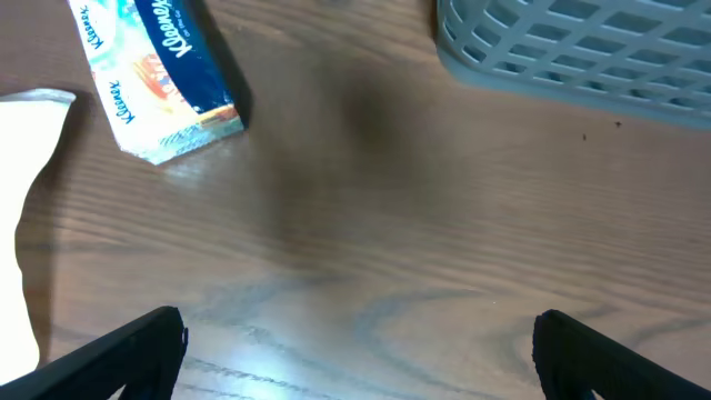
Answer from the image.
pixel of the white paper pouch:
(9, 267)
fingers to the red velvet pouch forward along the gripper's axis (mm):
not in the image
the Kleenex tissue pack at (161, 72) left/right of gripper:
left
